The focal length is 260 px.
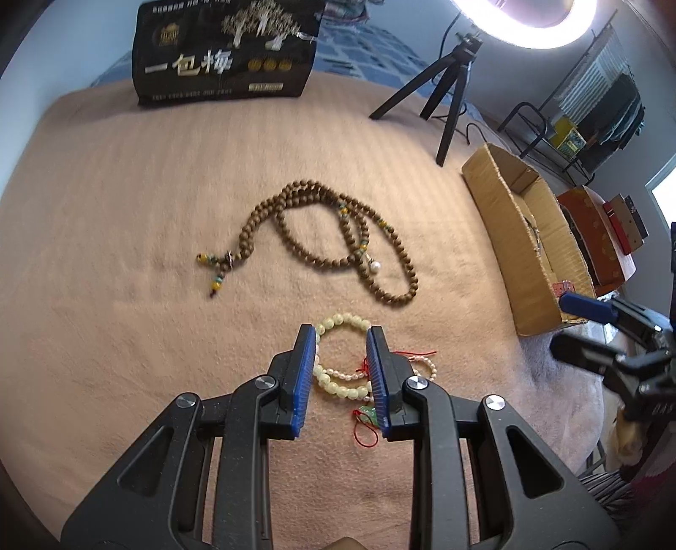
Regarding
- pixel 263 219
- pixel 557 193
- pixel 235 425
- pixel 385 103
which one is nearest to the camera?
pixel 235 425

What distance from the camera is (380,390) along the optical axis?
80 mm

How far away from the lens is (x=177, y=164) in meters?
0.20

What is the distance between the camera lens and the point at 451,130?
0.31 metres

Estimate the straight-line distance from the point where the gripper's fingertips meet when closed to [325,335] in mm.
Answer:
52

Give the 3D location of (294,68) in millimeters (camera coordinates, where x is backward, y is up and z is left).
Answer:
(-265, 260, 59)

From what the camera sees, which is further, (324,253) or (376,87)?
(376,87)

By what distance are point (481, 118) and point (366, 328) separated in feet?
2.39

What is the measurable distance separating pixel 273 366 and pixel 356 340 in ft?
0.34

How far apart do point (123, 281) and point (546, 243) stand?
544 millimetres

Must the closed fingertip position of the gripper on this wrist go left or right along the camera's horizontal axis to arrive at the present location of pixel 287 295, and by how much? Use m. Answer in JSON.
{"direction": "left", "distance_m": 0.037}

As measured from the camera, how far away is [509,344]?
0.751 feet

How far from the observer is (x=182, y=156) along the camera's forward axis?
0.687 ft

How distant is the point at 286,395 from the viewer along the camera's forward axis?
73mm

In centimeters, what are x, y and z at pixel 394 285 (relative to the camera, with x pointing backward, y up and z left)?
(-21.7, -1.5, -4.6)

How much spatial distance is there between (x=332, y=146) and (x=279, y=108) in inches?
3.75

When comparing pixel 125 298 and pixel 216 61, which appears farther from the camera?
pixel 216 61

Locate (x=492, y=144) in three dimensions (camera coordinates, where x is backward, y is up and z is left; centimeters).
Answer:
(-29.7, 17.7, -22.0)

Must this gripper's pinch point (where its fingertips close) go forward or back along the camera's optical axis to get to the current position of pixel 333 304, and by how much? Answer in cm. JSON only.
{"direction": "forward", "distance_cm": 6.2}

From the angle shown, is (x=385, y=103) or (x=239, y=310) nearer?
(x=239, y=310)

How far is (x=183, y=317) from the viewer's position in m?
0.15

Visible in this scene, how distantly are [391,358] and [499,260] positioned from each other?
0.838 ft

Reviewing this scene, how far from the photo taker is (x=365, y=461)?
0.14 metres

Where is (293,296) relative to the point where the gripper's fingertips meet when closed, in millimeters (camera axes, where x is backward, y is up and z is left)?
(-56, 14, 33)

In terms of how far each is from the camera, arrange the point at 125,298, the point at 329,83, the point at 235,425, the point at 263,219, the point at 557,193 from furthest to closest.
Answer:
the point at 557,193 → the point at 329,83 → the point at 263,219 → the point at 125,298 → the point at 235,425

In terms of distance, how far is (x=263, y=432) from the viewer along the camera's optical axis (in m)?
0.06

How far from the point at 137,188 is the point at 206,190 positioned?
7.4 centimetres
